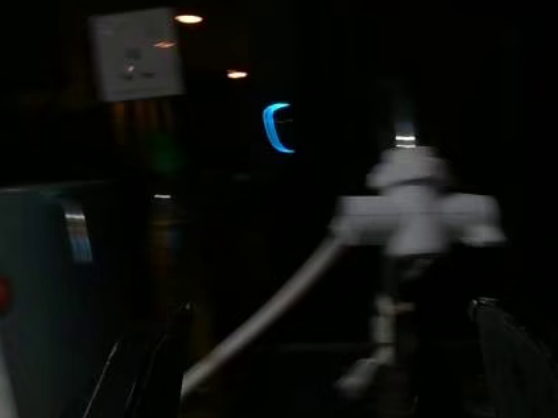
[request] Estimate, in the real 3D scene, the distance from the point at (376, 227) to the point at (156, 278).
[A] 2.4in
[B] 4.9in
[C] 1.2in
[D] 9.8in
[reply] D
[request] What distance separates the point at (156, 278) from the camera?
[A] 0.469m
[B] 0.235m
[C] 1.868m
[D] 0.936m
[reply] A
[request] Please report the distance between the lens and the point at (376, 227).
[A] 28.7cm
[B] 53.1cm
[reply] A
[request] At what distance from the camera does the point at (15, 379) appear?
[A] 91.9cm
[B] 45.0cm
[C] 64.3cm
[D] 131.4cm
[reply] B
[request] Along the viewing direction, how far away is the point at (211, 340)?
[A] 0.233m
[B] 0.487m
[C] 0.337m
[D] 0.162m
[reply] B
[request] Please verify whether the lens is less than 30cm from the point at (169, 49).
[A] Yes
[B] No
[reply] B
